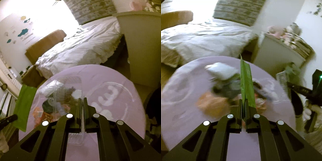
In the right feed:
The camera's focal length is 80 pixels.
* **closer to camera (the green wrapper at pixel x=246, y=81 vs the orange packet at pixel x=211, y=105):** green wrapper
* **camera depth of the point at x=297, y=43 (inches):** 23.7
* **farther from lens, the point at x=301, y=129 or the bed at pixel x=201, y=41:** bed at pixel x=201, y=41
